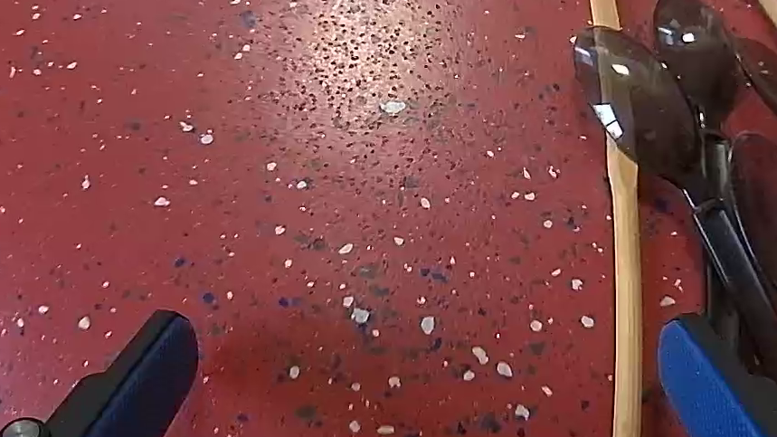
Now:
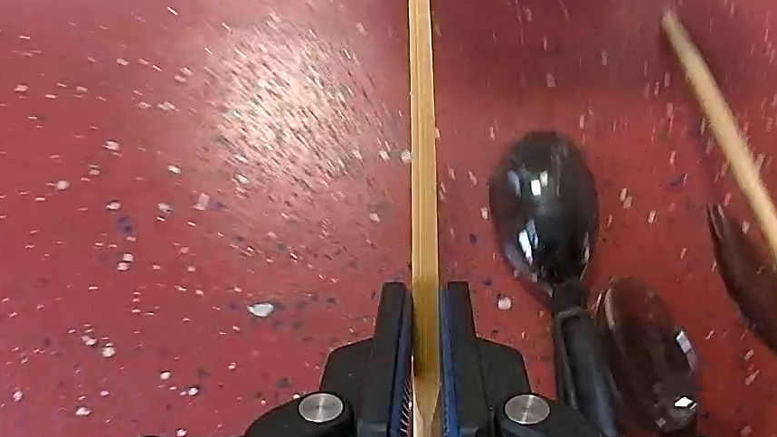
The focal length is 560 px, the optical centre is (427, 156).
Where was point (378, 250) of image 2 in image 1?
[523, 65]
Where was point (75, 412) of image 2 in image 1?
[153, 202]
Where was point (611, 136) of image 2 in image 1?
[746, 13]
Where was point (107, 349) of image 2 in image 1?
[205, 136]
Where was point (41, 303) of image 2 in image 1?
[135, 89]
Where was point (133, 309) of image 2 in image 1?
[243, 98]
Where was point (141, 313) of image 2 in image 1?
[252, 102]
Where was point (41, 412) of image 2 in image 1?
[111, 202]
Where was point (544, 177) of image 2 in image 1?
[691, 22]
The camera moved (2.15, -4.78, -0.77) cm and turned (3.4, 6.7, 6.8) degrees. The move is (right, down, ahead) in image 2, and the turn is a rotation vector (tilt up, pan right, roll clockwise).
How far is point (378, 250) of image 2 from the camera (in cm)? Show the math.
In image 1: (523, 65)
Lens distortion: small
Corrected for the turn = (523, 65) rotated by (-3.4, -6.7, -6.8) degrees = (447, 93)
Disparity in y = 93 - 250 = -157 px
Pixels from centre = 93 - 156 = -63 px
Depth = (focal length × move down - pixels from centre × move ahead) / disparity = (560 × (-4.78) - (-63) × (-0.77)) / (-157) = (-2676.8 - 48.51) / (-157) = -2725.31 / (-157) = 17.4 cm
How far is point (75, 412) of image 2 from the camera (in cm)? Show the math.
In image 1: (153, 202)
Lens distortion: too large to triangulate
Depth ≈ 13.0 cm
